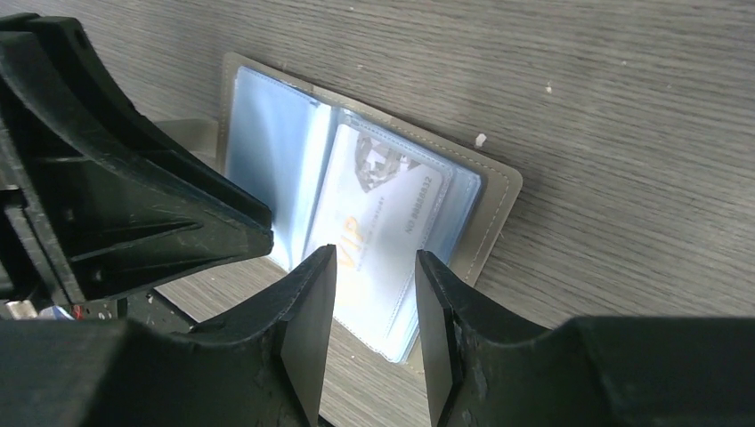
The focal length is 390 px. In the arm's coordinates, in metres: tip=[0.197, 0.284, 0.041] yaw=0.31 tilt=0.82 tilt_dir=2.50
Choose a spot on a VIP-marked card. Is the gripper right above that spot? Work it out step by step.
VIP-marked card: pixel (386, 182)
Going straight down, the gripper lands at: (394, 245)
Gap right in the picture ≈ -0.004 m
Gap up in the picture ≈ 0.027 m
Picture right, in the arm's axes = (cos(yaw), sin(yaw)) = (cos(0.31), sin(0.31)) = (0.952, 0.305)
Picture up, in the arm's axes = (-sin(yaw), cos(yaw)) = (-0.305, 0.952)
Move = gap right * picture right + gap up * picture up = -0.004 * (0.952, 0.305) + 0.027 * (-0.305, 0.952) = (-0.012, 0.024) m
Goal = tip + move = (0.197, 0.284) + (-0.012, 0.024) = (0.185, 0.308) m
Distance to move = sqrt((-0.012)^2 + 0.024^2) = 0.027 m
Lined up (within 0.02 m)? 0.027 >= 0.02, so no
